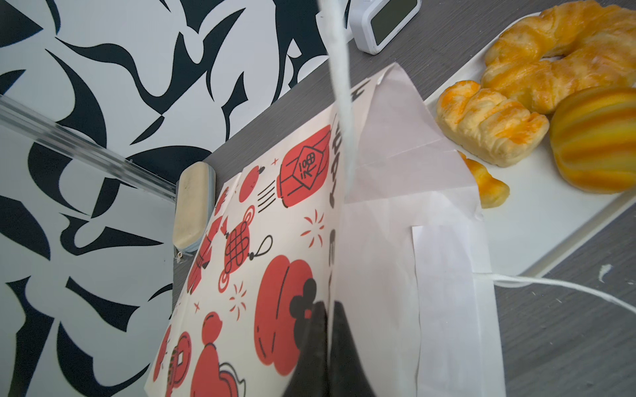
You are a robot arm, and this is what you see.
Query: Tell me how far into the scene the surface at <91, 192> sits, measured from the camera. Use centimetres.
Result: 44.8 centimetres
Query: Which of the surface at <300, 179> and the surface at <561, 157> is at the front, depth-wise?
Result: The surface at <300, 179>
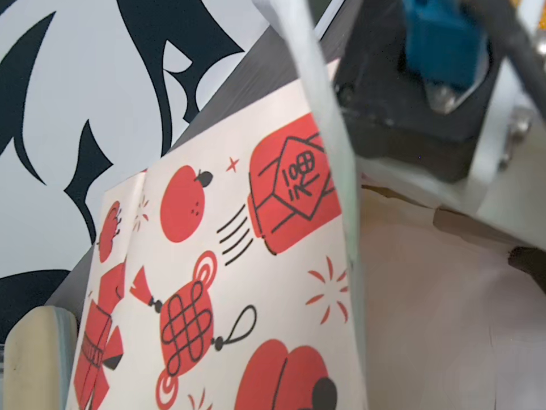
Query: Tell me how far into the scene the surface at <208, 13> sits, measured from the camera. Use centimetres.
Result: 51.0 centimetres
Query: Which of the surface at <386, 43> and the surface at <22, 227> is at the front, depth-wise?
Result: The surface at <386, 43>
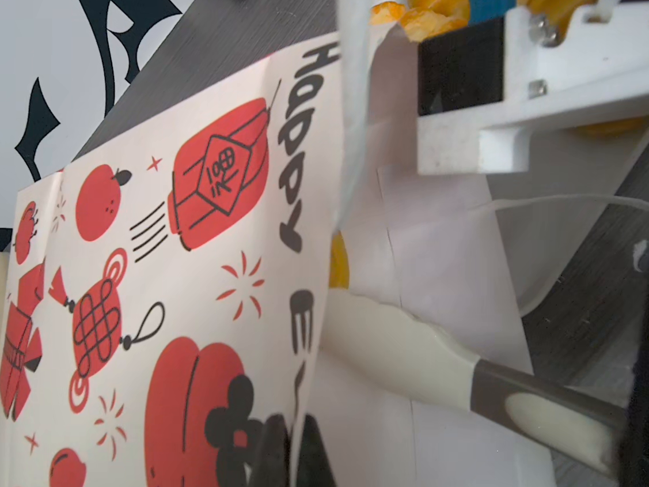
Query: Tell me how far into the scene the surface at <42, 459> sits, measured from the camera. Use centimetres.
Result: 16.7 centimetres
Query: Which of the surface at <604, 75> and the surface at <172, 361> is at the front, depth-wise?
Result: The surface at <604, 75>
